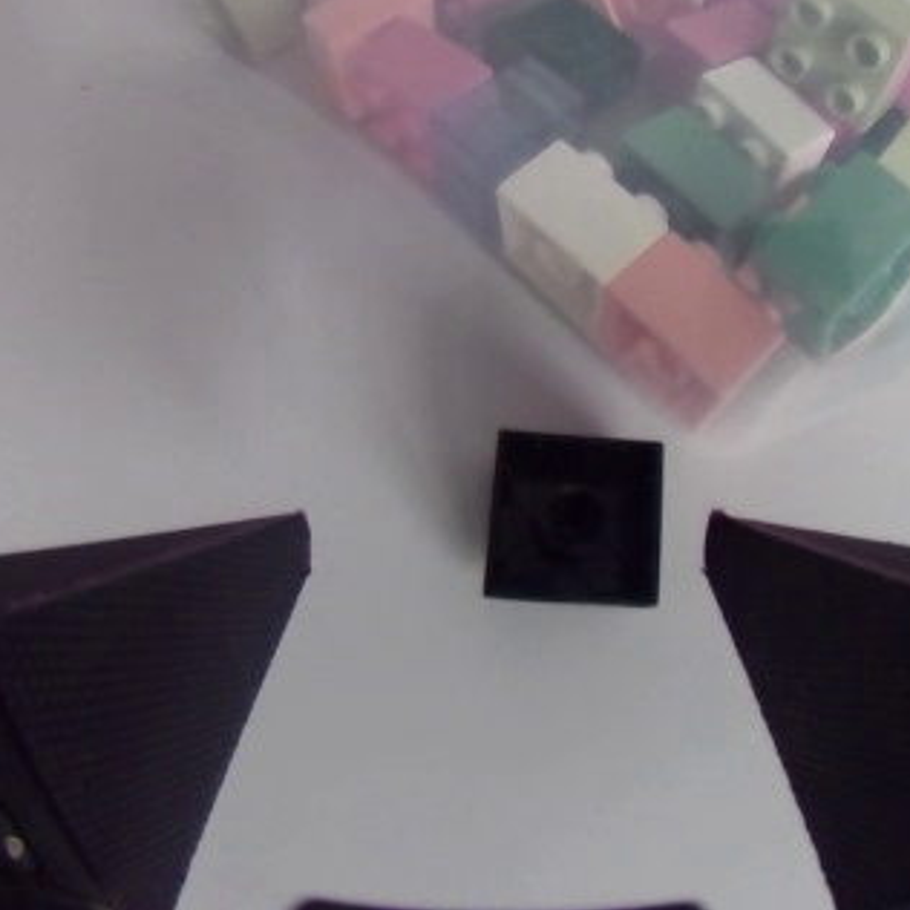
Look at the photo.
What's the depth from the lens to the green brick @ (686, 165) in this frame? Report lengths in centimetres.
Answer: 13.8
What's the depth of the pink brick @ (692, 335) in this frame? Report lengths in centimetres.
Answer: 12.2
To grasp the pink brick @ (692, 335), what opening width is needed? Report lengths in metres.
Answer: 0.032
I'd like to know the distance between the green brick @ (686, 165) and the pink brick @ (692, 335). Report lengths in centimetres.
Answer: 4.2
